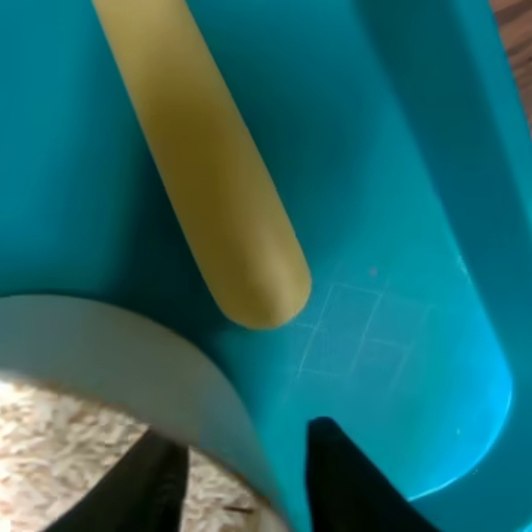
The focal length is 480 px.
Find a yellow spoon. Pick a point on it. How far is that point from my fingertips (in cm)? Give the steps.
Where the fingertips would meet: at (244, 437), depth ≈ 9.5 cm
Yellow spoon: at (212, 169), depth ≈ 9.2 cm
Forward = object depth - fingertip depth = 9.2 - 9.5 = -0.3 cm
Right of the fingertips ≈ -0.6 cm
Down from the fingertips ≈ -5.3 cm
Distance = √(forward² + right² + down²) = √((-0.3)² + (-0.6)² + (-5.3)²) = 5.3 cm
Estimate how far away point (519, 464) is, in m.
0.132
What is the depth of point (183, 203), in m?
0.096
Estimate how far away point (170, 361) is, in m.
0.099
